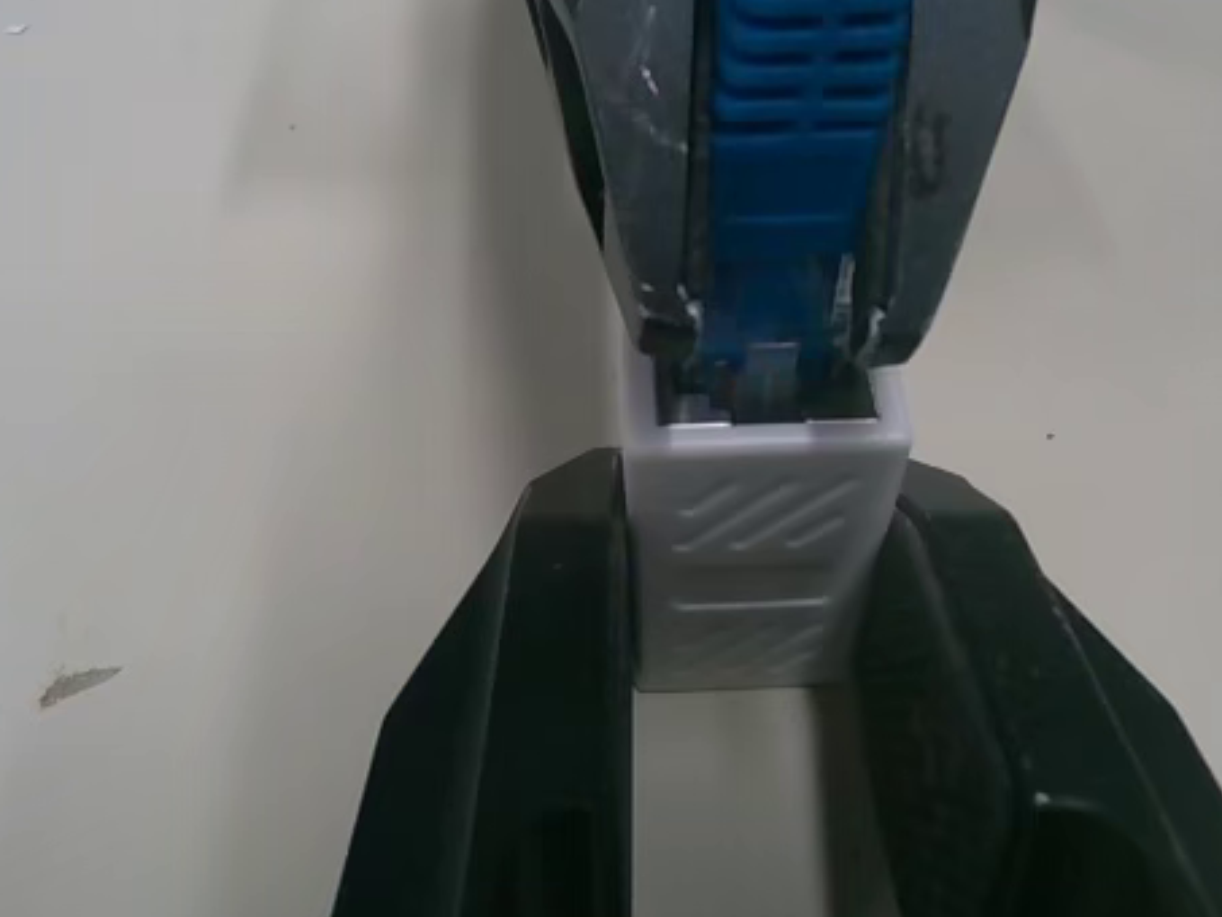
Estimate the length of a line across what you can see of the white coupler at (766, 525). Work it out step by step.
Real size ≈ 1.9 cm
Endpoints: (629, 525), (886, 525)
Apparent size = 886 − 629 = 257 px
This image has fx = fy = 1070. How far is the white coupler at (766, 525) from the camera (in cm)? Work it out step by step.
Depth = focal length × real size ÷ apparent size = 1070 × 1.9 ÷ 257 = 7.9 cm
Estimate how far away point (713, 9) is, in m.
0.07
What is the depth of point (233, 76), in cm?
16.2
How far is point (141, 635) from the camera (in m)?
0.10
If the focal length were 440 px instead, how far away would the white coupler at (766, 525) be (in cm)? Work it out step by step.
Depth = focal length × real size ÷ apparent size = 440 × 1.9 ÷ 257 = 3.3 cm
